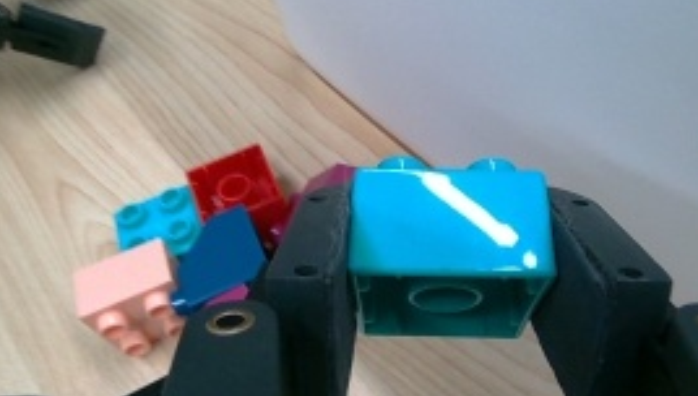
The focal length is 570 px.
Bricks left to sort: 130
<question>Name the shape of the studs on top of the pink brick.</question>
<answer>Round, like short cylinders.</answer>
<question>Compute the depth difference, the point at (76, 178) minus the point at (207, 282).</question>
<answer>83 mm.</answer>
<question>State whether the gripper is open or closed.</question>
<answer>Closed around a toy brick.</answer>
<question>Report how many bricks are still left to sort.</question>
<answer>There are 130 bricks left to sort.</answer>
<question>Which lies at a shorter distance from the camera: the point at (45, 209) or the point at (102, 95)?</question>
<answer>Going with the point at (45, 209).</answer>
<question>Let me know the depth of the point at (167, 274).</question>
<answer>Estimated at 193 mm.</answer>
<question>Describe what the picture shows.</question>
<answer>A black gripper holds a bright blue toy brick above a light wood-grain surface, with several other colourful bricks piled nearby.</answer>
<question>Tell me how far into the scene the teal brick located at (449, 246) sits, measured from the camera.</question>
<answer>Estimated at 92 mm.</answer>
